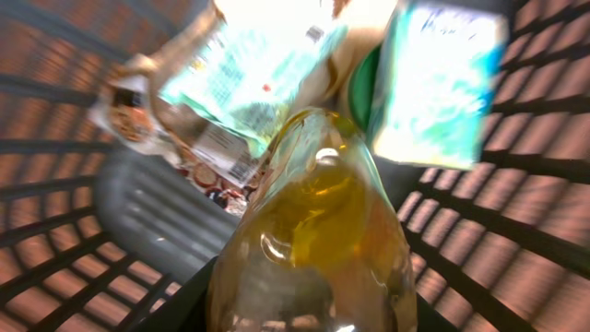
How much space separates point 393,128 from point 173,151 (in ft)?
0.538

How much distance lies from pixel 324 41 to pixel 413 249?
6.25 inches

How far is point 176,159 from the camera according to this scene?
0.230 meters

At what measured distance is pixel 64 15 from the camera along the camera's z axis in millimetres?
155

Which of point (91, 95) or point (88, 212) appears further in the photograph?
point (88, 212)

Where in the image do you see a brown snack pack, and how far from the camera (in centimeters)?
(130, 111), 22.1 centimeters

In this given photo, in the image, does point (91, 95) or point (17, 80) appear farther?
point (91, 95)

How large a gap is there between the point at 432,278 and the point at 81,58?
0.245m

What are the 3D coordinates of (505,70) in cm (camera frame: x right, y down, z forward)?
(15.5, -7.1, 22.0)

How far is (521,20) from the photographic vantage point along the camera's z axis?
22.6cm

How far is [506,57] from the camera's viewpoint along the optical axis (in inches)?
8.92

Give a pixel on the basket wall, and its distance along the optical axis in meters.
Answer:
(516, 231), 0.142 meters

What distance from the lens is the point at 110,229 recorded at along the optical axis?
0.255 meters

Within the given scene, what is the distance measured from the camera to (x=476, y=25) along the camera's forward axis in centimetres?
14.1

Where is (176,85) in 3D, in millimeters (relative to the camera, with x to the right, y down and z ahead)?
(-77, -52, 191)

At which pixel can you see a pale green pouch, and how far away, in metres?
(250, 74), 0.201 metres

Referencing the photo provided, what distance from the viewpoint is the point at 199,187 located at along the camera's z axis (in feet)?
0.781

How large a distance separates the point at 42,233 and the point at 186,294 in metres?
0.204

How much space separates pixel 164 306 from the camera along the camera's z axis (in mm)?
63

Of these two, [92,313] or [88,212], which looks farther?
[88,212]

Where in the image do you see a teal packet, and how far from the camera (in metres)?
(433, 84), 0.143 metres
